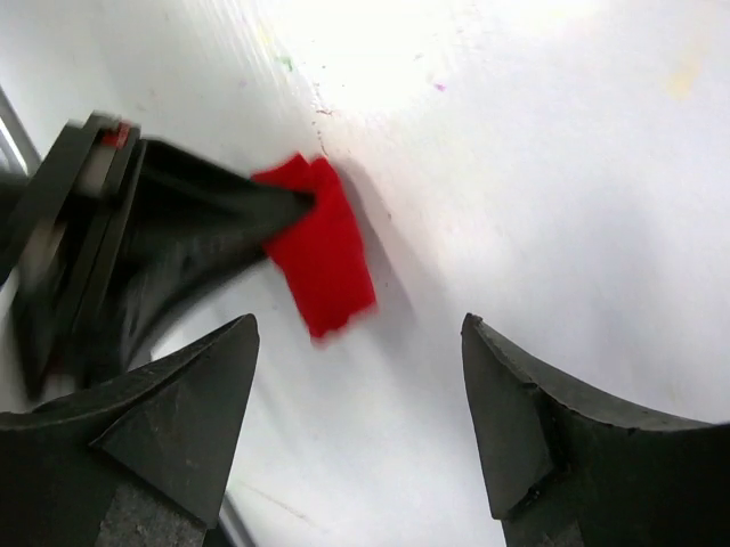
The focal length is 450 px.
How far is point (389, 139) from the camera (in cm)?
22.8
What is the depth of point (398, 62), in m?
0.213
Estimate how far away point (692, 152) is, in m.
0.183
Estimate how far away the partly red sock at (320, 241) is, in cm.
22.8
